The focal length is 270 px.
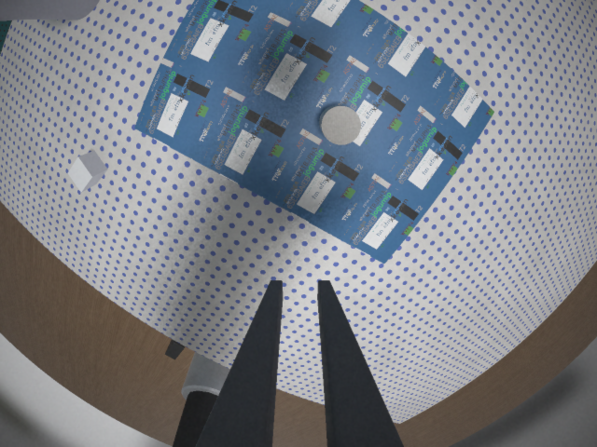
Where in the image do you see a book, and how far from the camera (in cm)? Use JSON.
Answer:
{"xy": [276, 93], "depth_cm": 17.5}

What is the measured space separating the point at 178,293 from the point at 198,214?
0.102 meters

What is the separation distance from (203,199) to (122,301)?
0.189 m

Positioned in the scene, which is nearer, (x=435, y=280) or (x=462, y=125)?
(x=462, y=125)

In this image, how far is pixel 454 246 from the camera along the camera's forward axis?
0.241 m

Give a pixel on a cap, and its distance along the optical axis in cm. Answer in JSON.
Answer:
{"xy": [340, 125], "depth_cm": 16.0}

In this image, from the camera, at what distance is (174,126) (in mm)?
184

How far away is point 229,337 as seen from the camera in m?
0.299

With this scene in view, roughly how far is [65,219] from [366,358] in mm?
401

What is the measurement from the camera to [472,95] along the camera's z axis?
0.168 m

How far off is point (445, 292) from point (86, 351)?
111.94 inches

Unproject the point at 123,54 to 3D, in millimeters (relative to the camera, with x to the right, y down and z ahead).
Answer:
(-147, -143, 168)

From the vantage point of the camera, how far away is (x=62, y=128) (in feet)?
0.630

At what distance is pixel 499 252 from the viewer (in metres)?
0.245

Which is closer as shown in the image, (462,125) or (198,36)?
(198,36)

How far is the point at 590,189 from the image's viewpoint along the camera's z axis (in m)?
0.206

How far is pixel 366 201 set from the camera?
208 mm

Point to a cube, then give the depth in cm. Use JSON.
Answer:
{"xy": [87, 170], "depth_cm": 18.8}

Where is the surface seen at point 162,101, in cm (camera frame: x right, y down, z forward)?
(-10.2, -9.2, 17.5)

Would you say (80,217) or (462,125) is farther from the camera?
(80,217)
